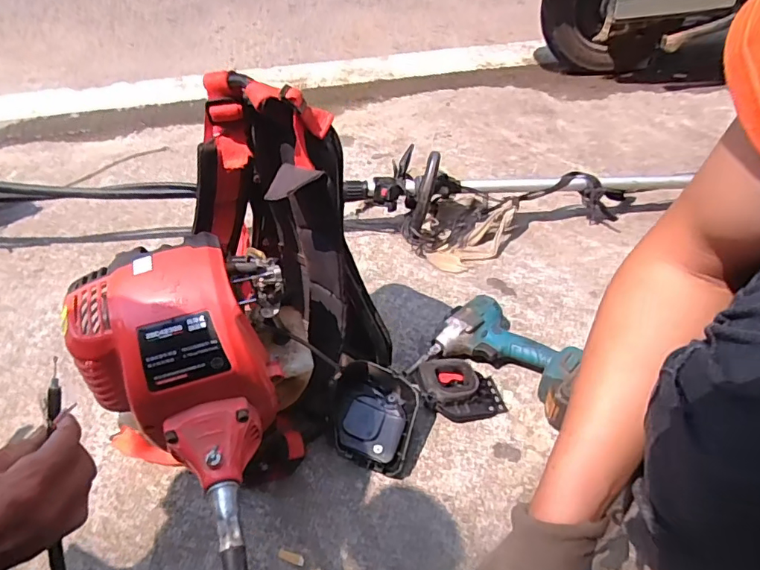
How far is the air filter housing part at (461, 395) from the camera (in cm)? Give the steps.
Edges: (415, 372), (506, 410)
Actual size ≈ 13.8 cm
Size in pixels = sqrt((506 - 415)^2 + (410 - 372)^2) = 99 px
Focal length ≈ 500 px
Depth = focal length * actual size / size in pixels = 500 * 13.8 / 99 = 69.7 cm
